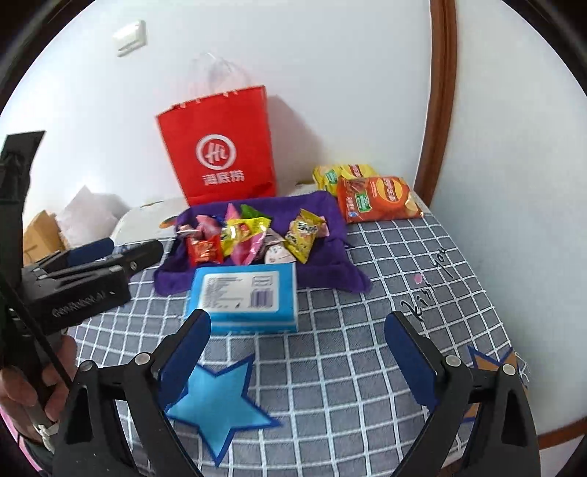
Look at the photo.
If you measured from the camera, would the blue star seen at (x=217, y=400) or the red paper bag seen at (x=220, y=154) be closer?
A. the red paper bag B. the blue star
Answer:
B
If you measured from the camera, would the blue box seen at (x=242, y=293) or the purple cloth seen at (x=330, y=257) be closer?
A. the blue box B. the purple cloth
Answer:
A
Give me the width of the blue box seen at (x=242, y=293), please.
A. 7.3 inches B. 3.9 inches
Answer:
B
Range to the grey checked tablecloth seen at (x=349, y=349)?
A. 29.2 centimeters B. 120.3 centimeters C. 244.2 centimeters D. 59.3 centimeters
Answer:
A
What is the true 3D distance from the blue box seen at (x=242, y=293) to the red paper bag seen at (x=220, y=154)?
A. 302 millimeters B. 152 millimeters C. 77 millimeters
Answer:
A
